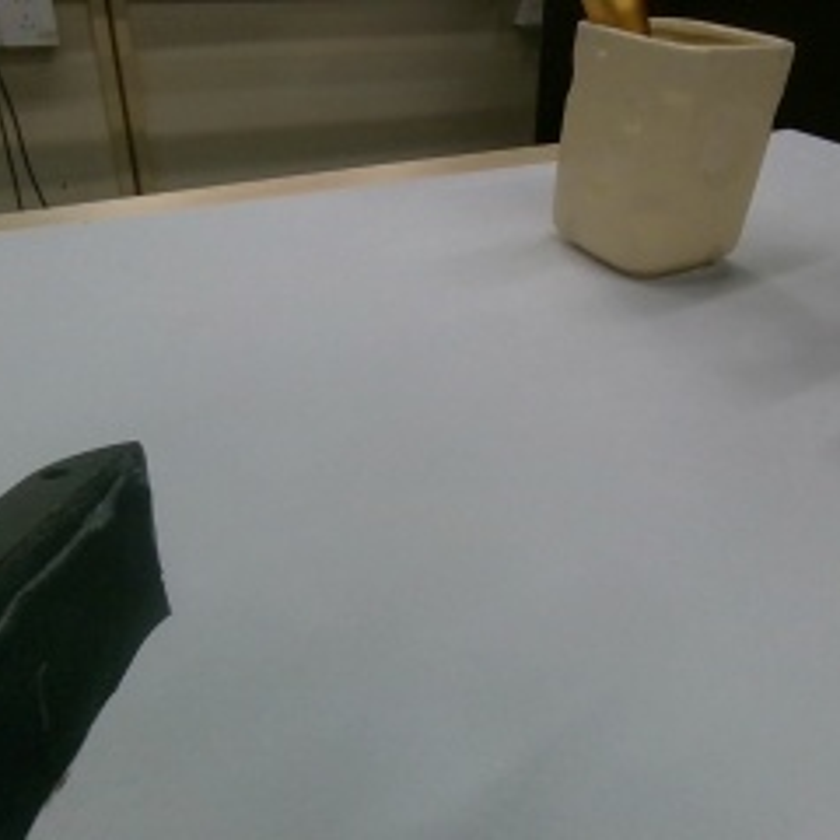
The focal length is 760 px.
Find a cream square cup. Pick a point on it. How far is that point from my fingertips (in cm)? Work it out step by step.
Where the fingertips would meet: at (503, 471), depth ≈ 11.4 cm
Cream square cup: at (677, 89), depth ≈ 32.9 cm
Ahead = object depth - fingertip depth = 32.9 - 11.4 = 21.5 cm
Right of the fingertips ≈ 9.4 cm
Down from the fingertips ≈ -15.2 cm
Total distance = sqrt(ahead^2 + right^2 + down^2) = sqrt(21.5^2 + 9.4^2 + (-15.2)^2) = 28.0 cm
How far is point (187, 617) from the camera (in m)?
0.195
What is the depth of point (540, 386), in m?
0.295
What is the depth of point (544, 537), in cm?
22.6
